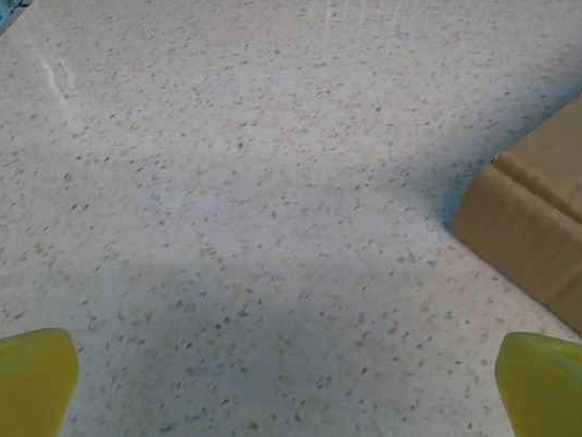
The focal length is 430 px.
In this wrist-cam shot, is the box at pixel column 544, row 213 on the left or the right side of the fingers?
A. right
B. left
Answer:
A. right
So how far away from us is the box in this picture?
A. 1407 millimeters
B. 167 millimeters
C. 691 millimeters
D. 339 millimeters
Answer:
B. 167 millimeters
